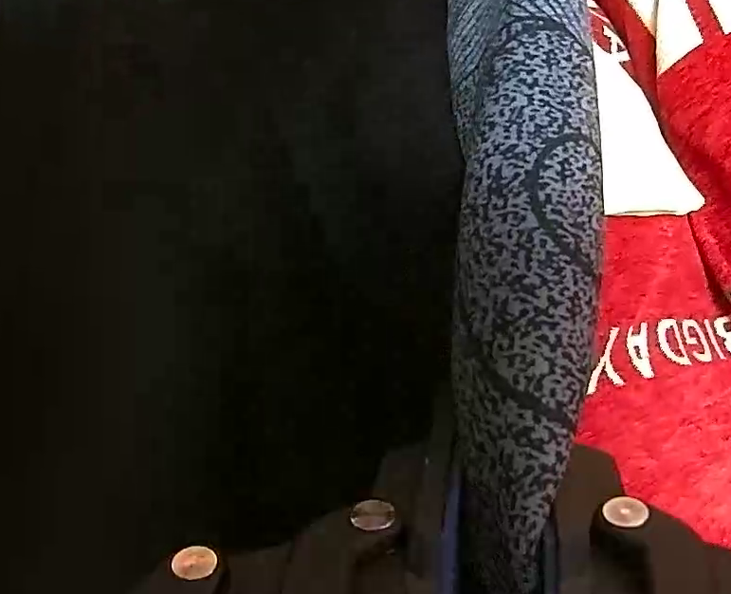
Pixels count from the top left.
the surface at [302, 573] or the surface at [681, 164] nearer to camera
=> The surface at [302, 573], I think.
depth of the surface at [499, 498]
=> The depth is 8.2 cm.
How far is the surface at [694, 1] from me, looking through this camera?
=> Somewhere near 30.3 cm.
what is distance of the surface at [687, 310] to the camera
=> It's 32.6 cm away.
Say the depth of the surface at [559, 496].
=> 7.9 cm from the camera.
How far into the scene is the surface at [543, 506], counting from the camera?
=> 7.8 cm or so.
